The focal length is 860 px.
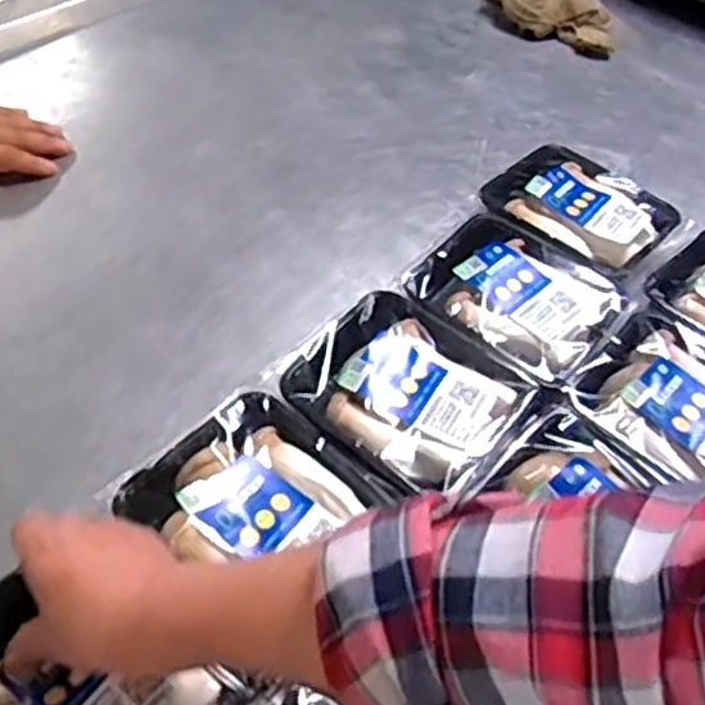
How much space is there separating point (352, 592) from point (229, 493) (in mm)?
221

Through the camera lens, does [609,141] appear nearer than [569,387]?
No

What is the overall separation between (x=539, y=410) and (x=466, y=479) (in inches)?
3.53

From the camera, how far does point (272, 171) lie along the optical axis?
2.749ft

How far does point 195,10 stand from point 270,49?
11.4cm

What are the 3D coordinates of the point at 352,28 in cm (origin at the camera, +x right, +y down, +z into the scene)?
(-0.1, -41.0, 103.0)

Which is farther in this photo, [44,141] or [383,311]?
[44,141]

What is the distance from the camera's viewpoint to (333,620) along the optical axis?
36.0 cm

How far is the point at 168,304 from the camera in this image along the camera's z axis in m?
0.732

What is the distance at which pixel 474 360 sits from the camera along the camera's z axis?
66.4 cm

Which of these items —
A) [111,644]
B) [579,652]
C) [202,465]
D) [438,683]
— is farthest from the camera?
[202,465]

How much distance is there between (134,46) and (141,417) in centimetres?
50.1

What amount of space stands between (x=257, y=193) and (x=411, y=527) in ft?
1.719

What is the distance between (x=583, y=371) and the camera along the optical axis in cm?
66.0

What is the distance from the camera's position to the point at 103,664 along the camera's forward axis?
1.435 feet

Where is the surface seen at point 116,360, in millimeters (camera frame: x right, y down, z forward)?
(-190, 3, 685)

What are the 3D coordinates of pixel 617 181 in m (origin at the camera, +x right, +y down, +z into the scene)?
(0.249, -0.165, 0.806)

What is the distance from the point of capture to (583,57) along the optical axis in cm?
102.8

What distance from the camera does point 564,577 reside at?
1.038ft

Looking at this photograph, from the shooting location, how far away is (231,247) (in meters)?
0.774

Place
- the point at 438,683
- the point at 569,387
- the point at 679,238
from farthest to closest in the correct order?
the point at 679,238, the point at 569,387, the point at 438,683

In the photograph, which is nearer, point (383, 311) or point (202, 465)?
point (202, 465)

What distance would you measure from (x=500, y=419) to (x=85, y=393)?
0.309 meters
